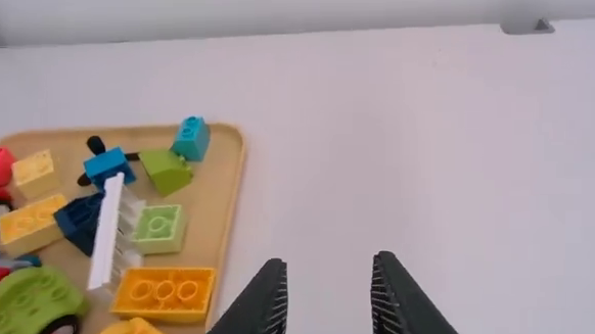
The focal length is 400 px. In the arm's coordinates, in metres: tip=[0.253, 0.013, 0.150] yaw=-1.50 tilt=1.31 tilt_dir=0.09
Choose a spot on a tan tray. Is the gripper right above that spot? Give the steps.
Tan tray: pixel (214, 190)
Where the gripper would land: below the image
Gap right in the image ≈ -0.114 m
Gap up in the image ≈ 0.186 m
Image right, in the arm's axes = (cos(yaw), sin(yaw)) = (cos(-1.50), sin(-1.50)) = (0.071, -0.997)
Image up, in the arm's axes = (-sin(yaw), cos(yaw)) = (0.997, 0.071)
Move = gap right × image right + gap up × image up = -0.114 × (0.071, -0.997) + 0.186 × (0.997, 0.071) = (0.177, 0.127) m
Target = tip + move = (0.253, 0.013) + (0.177, 0.127) = (0.430, 0.140) m
Length of the move = √(0.177² + 0.127²) = 0.218 m
Lined up (within 0.02 m)? 0.218 ≥ 0.02, so no
